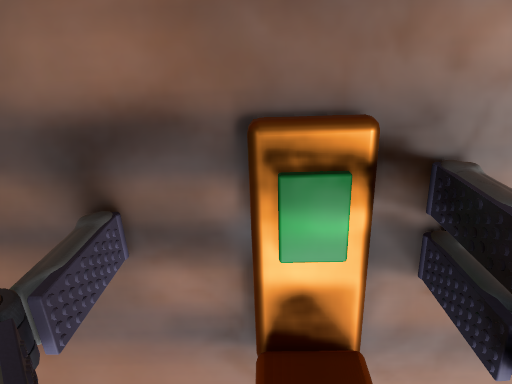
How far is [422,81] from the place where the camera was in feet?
0.377

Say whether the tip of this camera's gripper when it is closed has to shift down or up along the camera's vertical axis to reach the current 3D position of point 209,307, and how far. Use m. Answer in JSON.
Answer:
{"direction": "down", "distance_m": 0.030}

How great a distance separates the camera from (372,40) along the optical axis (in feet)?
0.364

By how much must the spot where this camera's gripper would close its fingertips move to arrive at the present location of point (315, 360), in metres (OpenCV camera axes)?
(0.015, 0.045, 0.005)

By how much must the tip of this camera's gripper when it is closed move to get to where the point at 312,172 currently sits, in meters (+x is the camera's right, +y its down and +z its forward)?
(0.011, -0.021, -0.016)

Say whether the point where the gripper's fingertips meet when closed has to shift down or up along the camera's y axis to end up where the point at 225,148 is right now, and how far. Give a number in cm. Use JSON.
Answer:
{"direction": "up", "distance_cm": 2.9}

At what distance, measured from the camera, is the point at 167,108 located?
0.392ft

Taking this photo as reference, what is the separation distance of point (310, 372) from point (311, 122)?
8.4 centimetres

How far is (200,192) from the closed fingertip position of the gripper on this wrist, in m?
0.029

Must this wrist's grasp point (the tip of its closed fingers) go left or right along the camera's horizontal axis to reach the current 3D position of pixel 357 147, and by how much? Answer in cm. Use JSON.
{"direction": "right", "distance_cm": 2.4}

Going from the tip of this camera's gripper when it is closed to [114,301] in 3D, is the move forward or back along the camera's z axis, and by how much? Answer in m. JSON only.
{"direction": "forward", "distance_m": 0.019}

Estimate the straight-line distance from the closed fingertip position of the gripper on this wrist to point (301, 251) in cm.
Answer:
1.3

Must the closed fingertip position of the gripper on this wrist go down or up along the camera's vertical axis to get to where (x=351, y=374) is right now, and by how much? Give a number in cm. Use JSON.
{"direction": "down", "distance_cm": 4.7}

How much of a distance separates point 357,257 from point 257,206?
0.038m

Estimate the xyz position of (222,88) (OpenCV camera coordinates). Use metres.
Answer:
(-0.010, -0.032, 0.117)

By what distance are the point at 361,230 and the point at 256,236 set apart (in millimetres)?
34

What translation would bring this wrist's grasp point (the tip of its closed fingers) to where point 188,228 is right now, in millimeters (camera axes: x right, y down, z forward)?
(-30, -2, 6)

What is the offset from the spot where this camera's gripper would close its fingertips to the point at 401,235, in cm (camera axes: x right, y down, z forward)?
(4.6, 0.1, 0.5)

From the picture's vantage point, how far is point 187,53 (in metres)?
0.113

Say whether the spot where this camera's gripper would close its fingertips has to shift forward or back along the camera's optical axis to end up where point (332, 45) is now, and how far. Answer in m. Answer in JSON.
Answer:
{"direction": "back", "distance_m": 0.018}
